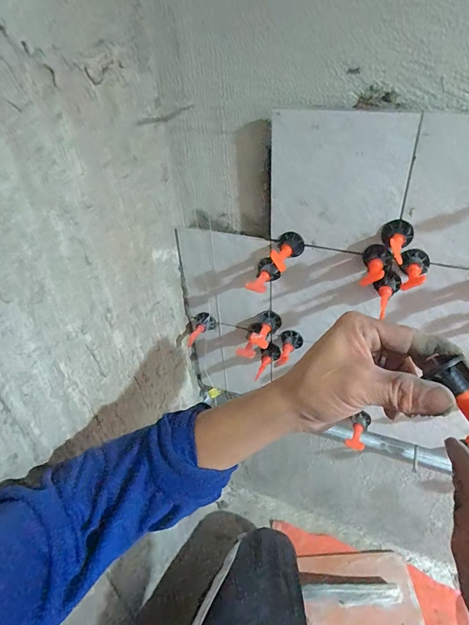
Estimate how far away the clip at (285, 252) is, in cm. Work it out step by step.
Edges: (272, 263), (300, 235)
Physical size ~ 4.6 cm
Size in pixels = sqrt((300 - 272)**2 + (263 - 235)**2) = 40 px
Focal length ~ 350 px
Distance = focal length * physical size / size in pixels = 350 * 4.6 / 40 = 40.2 cm
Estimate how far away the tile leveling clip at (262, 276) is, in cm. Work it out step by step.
Edges: (246, 289), (274, 263)
Physical size ~ 4.9 cm
Size in pixels = sqrt((274 - 246)**2 + (289 - 263)**2) = 38 px
Distance = focal length * physical size / size in pixels = 350 * 4.9 / 38 = 45.1 cm
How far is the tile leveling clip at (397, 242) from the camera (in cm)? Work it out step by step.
Edges: (399, 218), (399, 266)
Physical size ~ 4.9 cm
Size in pixels = 266 - 218 = 48 px
Distance = focal length * physical size / size in pixels = 350 * 4.9 / 48 = 35.7 cm
